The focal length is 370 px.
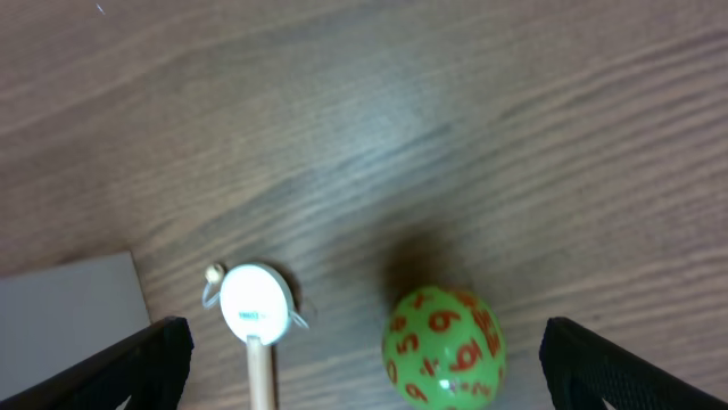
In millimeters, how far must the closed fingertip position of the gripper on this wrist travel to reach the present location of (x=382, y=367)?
160

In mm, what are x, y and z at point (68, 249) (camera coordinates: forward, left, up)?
(252, 202, -32)

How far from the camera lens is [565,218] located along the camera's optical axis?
0.226 meters

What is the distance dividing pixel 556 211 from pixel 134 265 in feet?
0.912

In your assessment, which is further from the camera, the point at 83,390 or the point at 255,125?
the point at 255,125

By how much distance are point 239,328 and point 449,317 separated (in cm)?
13.4

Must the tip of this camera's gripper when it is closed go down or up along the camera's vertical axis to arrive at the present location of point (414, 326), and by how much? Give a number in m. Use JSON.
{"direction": "down", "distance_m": 0.026}

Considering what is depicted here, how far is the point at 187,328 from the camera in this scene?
9.6cm

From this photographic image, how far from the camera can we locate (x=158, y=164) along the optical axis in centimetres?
24.6

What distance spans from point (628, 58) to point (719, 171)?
86 millimetres

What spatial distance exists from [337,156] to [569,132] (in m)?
0.144

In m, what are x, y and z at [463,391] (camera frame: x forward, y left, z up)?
(0.166, -0.047, -0.085)

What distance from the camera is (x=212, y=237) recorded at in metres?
0.244

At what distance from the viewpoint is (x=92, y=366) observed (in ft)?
0.218

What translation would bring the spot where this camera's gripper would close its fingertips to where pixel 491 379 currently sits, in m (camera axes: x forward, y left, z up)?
(0.076, -0.061, -0.047)

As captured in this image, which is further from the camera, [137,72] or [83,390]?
[137,72]

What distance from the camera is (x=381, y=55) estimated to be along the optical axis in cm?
23.3

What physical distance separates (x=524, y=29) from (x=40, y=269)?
1.180ft

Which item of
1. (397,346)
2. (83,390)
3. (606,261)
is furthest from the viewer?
(606,261)

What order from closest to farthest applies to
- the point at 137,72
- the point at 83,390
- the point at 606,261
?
1. the point at 83,390
2. the point at 606,261
3. the point at 137,72

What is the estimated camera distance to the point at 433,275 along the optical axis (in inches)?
9.19

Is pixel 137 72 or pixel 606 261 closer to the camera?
pixel 606 261

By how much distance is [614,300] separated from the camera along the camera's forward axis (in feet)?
0.738

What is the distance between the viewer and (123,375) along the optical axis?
7.0 cm

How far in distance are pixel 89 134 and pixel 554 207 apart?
31.0 cm

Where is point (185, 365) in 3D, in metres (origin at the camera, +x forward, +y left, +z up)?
(0.094, 0.045, -0.041)

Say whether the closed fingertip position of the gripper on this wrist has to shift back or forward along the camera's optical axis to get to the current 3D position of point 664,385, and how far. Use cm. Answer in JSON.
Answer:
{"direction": "back", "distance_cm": 3.5}
